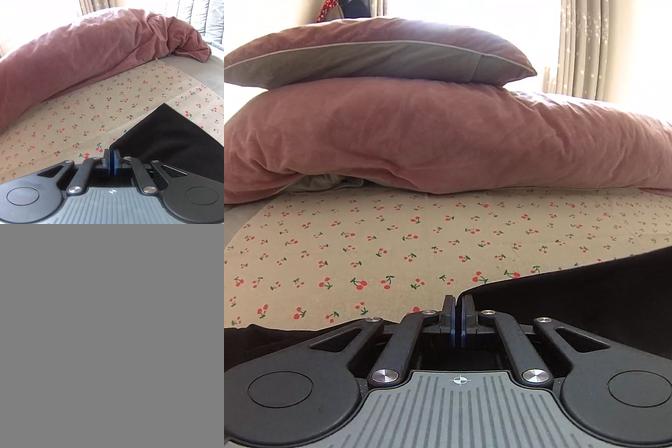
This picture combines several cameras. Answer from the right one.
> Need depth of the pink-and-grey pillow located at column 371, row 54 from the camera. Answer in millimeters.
379 millimeters
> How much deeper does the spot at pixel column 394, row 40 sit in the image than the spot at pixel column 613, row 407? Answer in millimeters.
320 millimeters
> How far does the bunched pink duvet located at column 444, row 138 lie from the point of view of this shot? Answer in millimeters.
354 millimeters
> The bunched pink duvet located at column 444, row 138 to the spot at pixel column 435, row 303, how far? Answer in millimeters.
233 millimeters
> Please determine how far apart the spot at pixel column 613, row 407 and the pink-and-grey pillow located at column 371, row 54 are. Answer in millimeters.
518 millimeters
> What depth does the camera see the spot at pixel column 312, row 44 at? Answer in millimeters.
336 millimeters
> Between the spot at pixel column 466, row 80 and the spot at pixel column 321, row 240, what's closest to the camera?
the spot at pixel column 321, row 240
